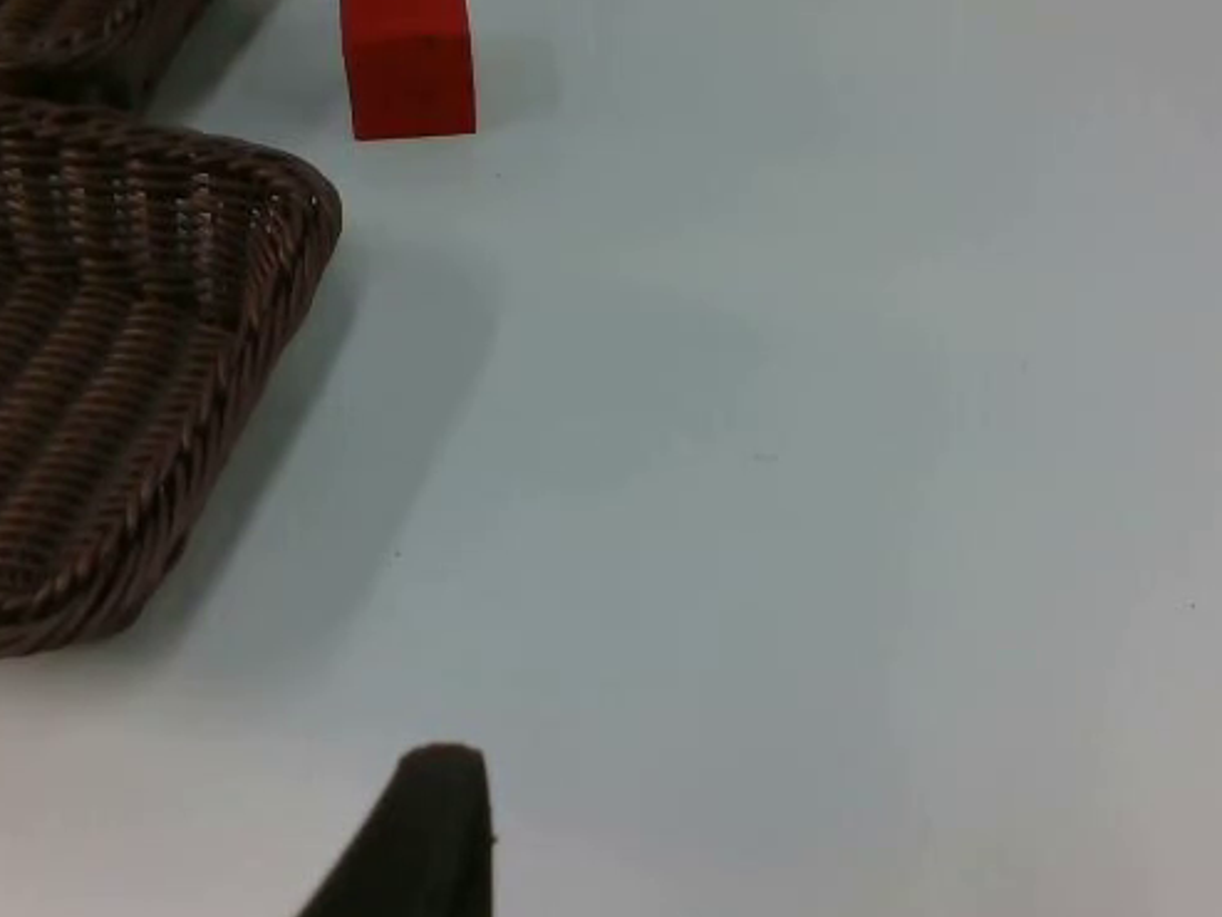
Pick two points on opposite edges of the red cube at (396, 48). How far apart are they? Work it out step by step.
Real size ≈ 4.6 cm
Endpoints: (346, 53), (469, 43)
Size in pixels = √((469 - 346)² + (53 - 43)²) = 123 px
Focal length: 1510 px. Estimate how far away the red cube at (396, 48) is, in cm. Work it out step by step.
Depth = focal length × real size / size in pixels = 1510 × 4.6 / 123 = 56.5 cm
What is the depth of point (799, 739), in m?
0.42
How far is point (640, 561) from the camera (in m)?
0.47
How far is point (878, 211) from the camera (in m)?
0.57
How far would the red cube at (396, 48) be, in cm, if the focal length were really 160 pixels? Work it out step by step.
Depth = focal length × real size / size in pixels = 160 × 4.6 / 123 = 6.0 cm
